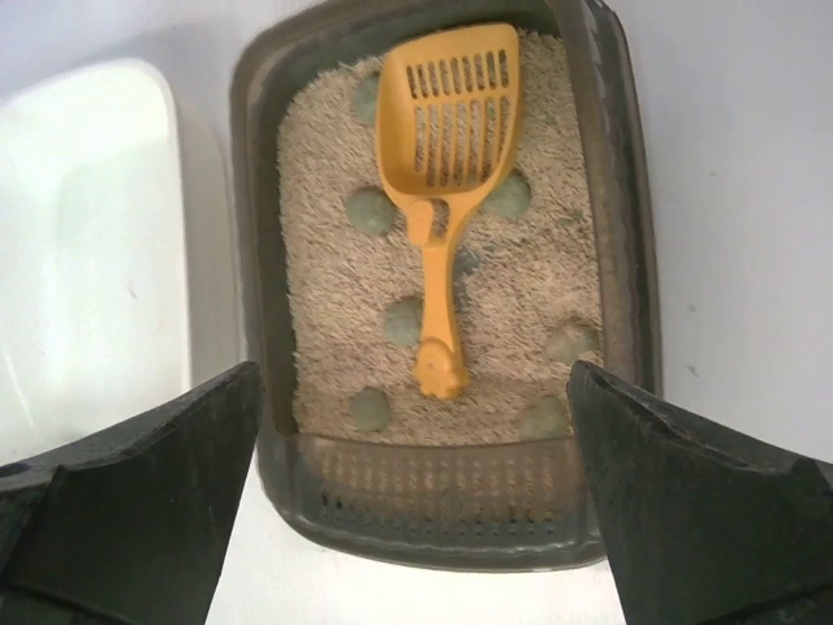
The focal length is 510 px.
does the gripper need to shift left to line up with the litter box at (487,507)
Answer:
No.
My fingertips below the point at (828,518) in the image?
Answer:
No.
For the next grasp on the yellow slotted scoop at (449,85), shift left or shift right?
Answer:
Right.
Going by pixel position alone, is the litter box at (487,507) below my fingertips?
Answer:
Yes.
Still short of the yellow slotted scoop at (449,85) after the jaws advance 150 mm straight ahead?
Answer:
Yes.
